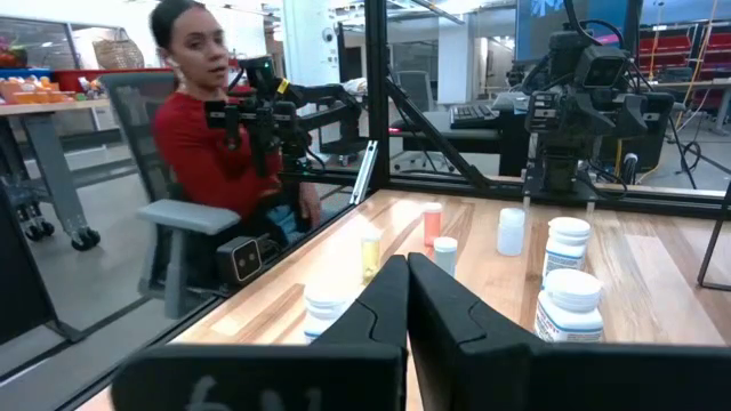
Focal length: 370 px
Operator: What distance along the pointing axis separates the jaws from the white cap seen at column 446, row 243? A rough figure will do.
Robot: 11 inches.
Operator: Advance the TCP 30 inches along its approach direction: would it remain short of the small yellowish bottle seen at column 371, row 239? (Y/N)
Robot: N
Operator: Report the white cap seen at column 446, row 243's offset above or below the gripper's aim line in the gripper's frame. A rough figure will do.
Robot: The gripper should go 5 inches down.
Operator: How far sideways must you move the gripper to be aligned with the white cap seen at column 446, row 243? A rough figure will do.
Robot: Should be 3 inches right.
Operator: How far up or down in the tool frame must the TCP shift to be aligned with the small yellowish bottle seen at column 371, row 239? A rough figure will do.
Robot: You'd move 6 inches down.
